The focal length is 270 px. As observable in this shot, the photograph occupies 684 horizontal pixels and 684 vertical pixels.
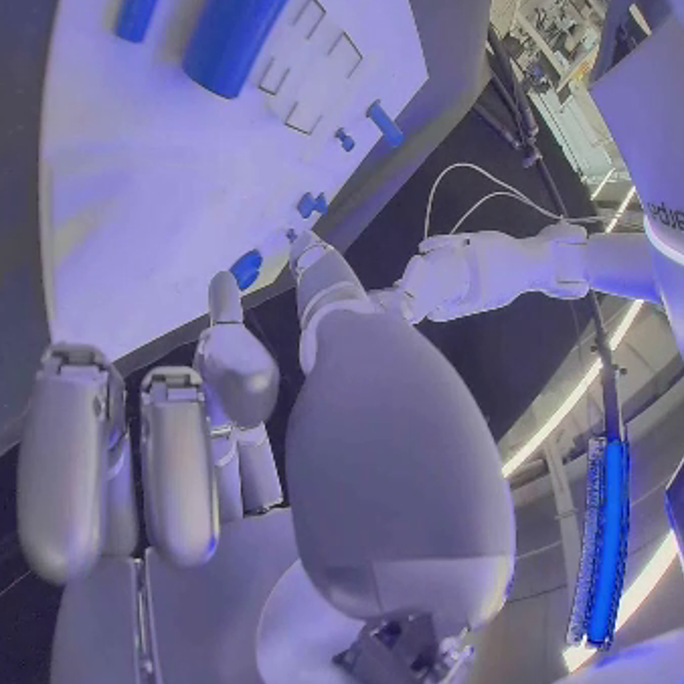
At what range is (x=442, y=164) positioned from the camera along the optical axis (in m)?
0.694

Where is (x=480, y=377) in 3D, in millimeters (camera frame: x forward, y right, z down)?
(1112, 601, 117)

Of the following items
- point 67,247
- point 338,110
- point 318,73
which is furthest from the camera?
point 338,110

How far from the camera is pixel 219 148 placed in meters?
0.163

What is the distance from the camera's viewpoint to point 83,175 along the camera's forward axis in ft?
0.293

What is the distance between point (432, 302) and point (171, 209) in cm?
37.2

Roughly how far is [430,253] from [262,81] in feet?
1.151

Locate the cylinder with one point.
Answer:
(237, 15)

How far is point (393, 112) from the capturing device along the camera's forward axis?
0.321 m

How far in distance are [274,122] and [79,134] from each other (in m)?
0.145

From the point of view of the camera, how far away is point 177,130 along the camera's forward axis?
0.403 ft

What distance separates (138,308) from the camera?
0.716 ft

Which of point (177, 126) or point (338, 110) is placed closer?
point (177, 126)

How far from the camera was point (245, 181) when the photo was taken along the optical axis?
0.708ft

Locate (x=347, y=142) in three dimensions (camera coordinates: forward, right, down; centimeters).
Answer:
(25.1, 1.1, -16.1)

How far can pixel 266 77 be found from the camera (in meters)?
0.131

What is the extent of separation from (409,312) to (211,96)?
35.9 cm

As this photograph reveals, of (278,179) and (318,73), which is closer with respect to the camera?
(318,73)
